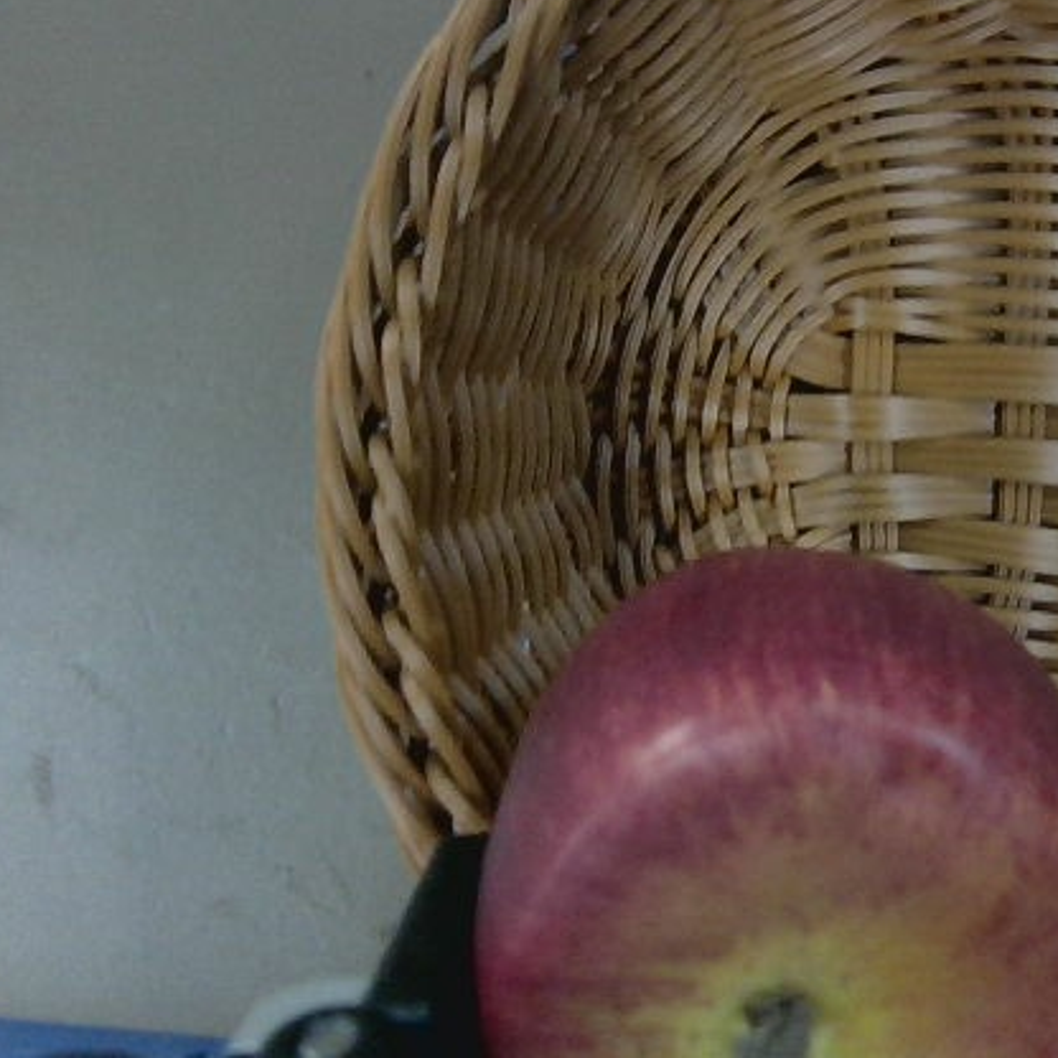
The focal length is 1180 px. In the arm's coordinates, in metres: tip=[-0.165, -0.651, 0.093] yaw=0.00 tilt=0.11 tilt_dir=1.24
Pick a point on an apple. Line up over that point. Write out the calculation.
Apple: at (812, 817)
Spot straight below the gripper: (795, 875)
Error right in the image ≈ -0.002 m
Error up in the image ≈ 0.023 m
Image right, in the arm's axes = (cos(yaw), sin(yaw)) = (cos(0.00), sin(0.00)) = (1.000, 0.000)
Image up, in the arm's axes = (-sin(yaw), cos(yaw)) = (0.000, 1.000)
Move = error right × image right + error up × image up = -0.002 × (1.000, 0.000) + 0.023 × (0.000, 1.000) = (-0.002, 0.023) m
New position = tip + move = (-0.165, -0.651) + (-0.002, 0.023) = (-0.167, -0.628) m
Length of the move = √((-0.002)² + 0.023²) = 0.023 m
Lined up to begin with (within 0.02 m)? 0.023 ≥ 0.02, so no
